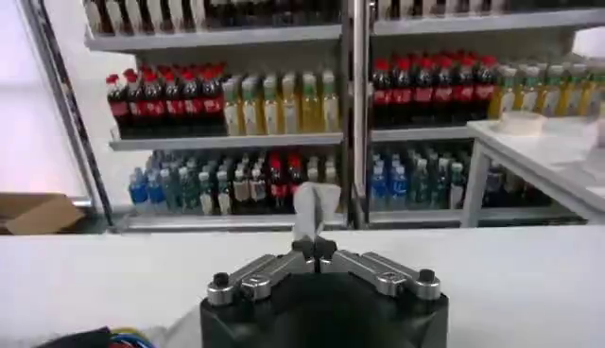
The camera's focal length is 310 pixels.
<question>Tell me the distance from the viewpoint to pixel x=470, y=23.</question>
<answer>Pixel x=470, y=23 sits about 1002 millimetres away.</answer>
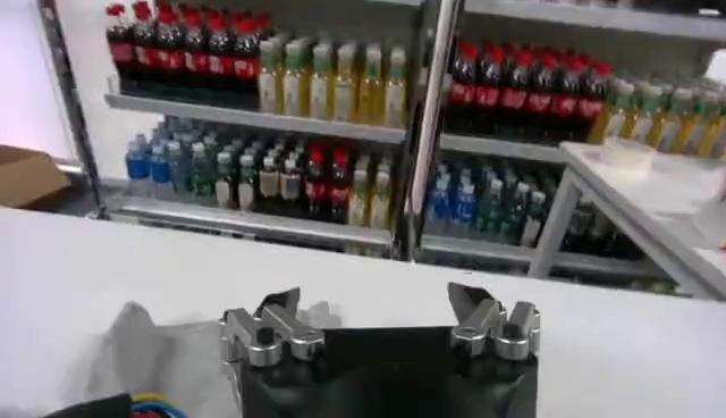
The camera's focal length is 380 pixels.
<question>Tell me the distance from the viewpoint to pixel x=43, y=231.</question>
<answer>Pixel x=43, y=231 sits about 379 millimetres away.</answer>
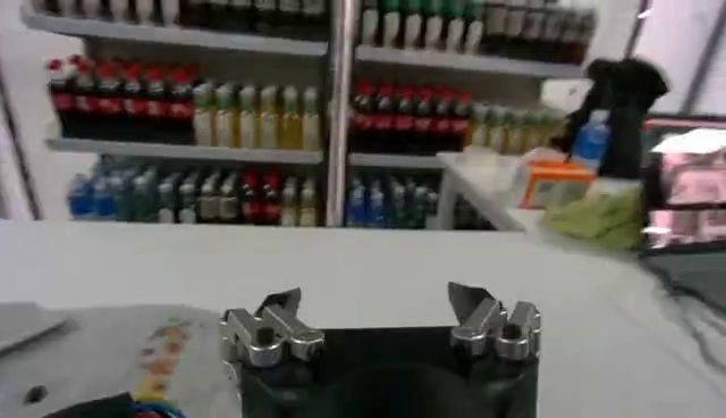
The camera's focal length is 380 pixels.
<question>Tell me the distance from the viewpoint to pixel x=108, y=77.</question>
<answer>Pixel x=108, y=77 sits about 1204 millimetres away.</answer>
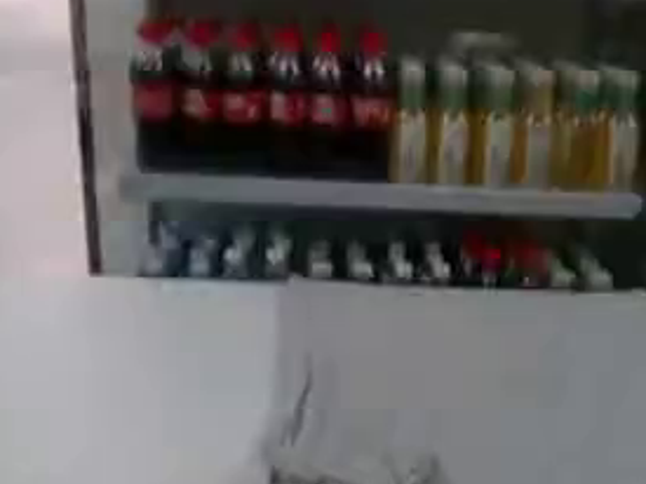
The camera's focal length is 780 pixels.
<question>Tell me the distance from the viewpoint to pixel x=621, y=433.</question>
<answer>Pixel x=621, y=433 sits about 392 millimetres away.</answer>
